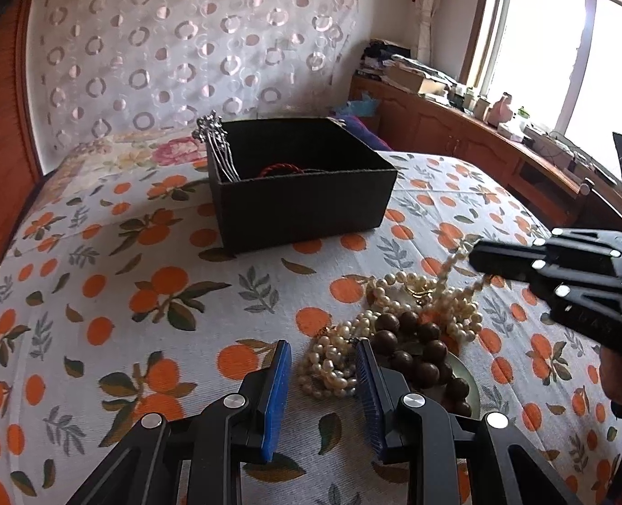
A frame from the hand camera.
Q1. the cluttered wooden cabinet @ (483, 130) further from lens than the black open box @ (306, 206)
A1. yes

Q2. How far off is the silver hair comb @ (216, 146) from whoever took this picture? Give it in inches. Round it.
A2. ~8 in

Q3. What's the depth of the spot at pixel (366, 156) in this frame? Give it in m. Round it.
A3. ~0.22 m

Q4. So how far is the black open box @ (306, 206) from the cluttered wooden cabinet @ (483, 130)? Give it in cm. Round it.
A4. ~141 cm

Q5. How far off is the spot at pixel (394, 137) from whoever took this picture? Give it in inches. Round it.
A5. ~69 in

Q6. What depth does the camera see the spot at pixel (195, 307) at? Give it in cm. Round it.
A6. ~16 cm

